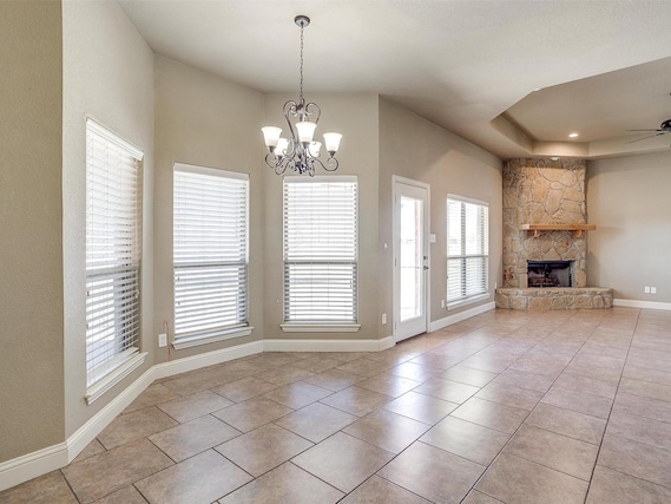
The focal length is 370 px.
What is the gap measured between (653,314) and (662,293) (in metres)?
0.88

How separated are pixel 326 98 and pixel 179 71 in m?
1.62

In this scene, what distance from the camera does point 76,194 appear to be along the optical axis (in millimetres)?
2359

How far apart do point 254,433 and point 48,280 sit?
5.23 ft

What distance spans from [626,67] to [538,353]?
3371mm

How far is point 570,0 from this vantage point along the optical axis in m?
2.71

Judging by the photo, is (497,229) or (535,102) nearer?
(535,102)

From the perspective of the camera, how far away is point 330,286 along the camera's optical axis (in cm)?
453

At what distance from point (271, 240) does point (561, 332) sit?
4433 mm

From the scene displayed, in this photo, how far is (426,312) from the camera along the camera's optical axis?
5.40 metres

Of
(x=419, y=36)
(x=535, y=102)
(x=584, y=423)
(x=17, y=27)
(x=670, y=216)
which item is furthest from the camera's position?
(x=670, y=216)

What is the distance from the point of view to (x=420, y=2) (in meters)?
2.75

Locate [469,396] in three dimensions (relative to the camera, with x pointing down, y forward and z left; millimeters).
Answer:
(1244, 3157, -1164)

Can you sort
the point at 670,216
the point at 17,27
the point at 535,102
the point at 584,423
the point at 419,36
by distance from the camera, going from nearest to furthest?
1. the point at 17,27
2. the point at 584,423
3. the point at 419,36
4. the point at 535,102
5. the point at 670,216

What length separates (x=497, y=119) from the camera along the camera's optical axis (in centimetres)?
587

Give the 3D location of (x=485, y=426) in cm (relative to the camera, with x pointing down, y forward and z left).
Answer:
(125, 261, -107)

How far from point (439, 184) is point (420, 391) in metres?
3.45

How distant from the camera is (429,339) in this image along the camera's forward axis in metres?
5.08

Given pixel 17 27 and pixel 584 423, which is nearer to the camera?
pixel 17 27

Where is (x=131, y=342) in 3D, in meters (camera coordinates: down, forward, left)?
(0.80, 3.27, 1.79)

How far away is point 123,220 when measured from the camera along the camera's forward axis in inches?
122

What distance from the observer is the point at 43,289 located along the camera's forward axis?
7.04ft

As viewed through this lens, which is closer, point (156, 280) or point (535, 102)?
point (156, 280)
